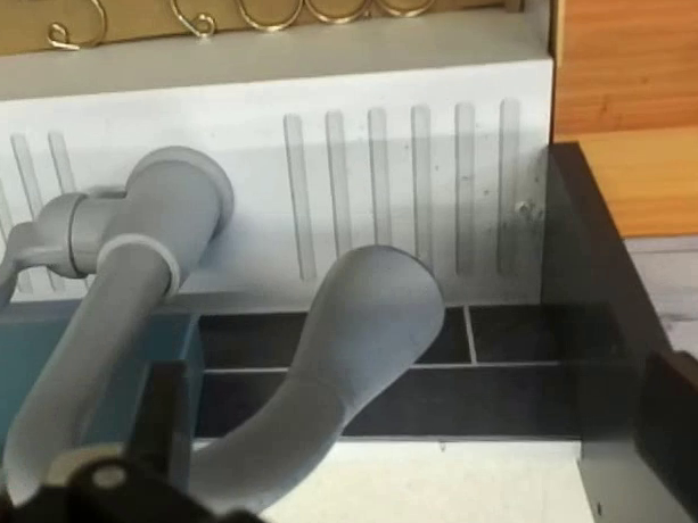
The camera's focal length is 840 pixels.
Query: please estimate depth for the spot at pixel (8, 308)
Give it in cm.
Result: 41.5 cm
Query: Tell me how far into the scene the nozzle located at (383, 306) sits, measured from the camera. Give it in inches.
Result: 9.7 in
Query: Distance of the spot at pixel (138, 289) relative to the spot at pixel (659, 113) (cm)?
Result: 22.8 cm
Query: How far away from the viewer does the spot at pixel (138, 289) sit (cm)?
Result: 31.0 cm
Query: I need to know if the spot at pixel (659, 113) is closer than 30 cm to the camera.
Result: nope
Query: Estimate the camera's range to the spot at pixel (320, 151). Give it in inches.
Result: 15.0 in
